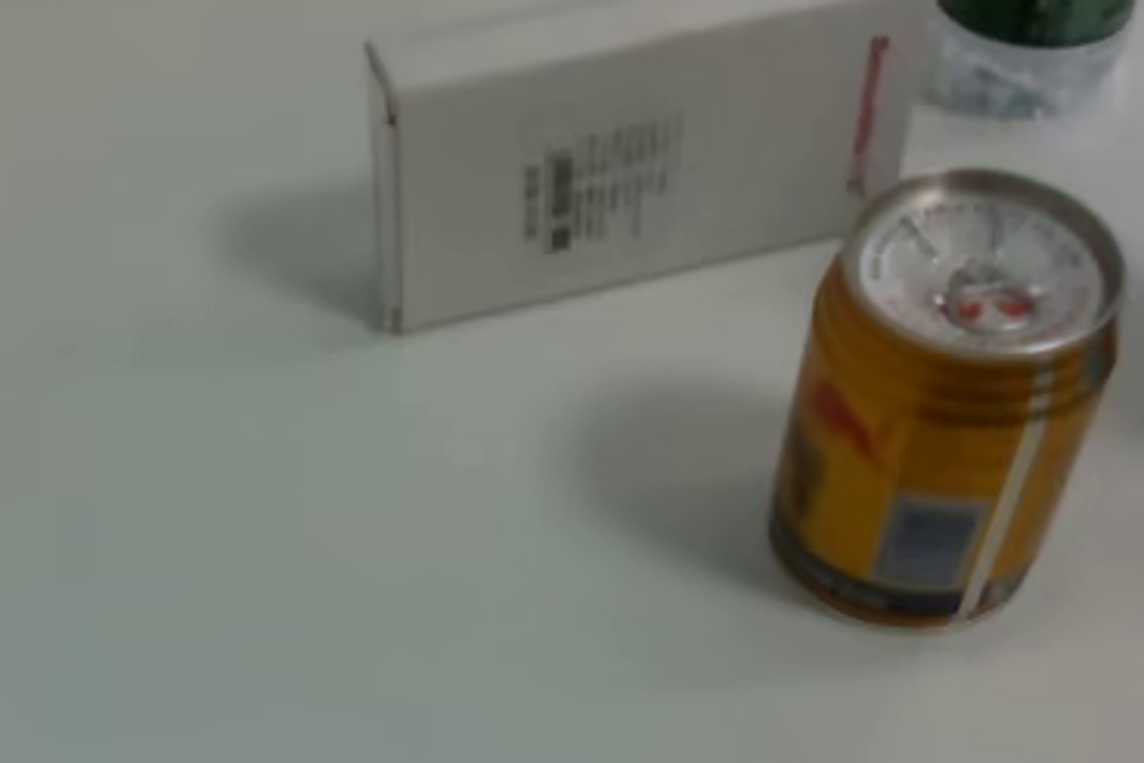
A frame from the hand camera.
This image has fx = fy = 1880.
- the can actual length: 10.2 cm.
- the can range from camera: 38.9 cm.
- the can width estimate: 6.0 cm.
